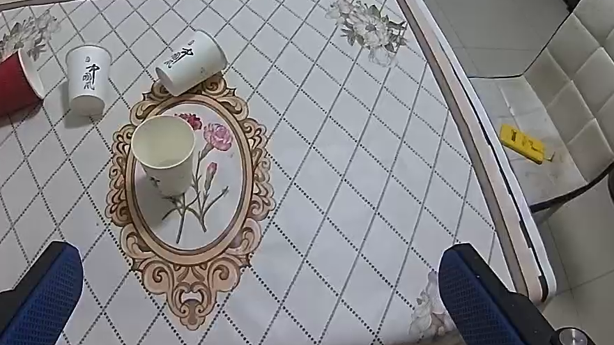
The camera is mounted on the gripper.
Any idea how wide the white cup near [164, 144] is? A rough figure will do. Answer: 7 cm
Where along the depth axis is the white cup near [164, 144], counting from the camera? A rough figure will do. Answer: 49 cm
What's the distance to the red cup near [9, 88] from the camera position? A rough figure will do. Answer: 56 cm
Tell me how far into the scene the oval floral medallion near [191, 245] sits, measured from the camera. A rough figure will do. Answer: 50 cm
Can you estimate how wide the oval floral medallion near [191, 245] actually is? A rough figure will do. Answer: 21 cm
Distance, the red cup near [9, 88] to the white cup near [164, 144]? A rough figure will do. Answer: 28 cm
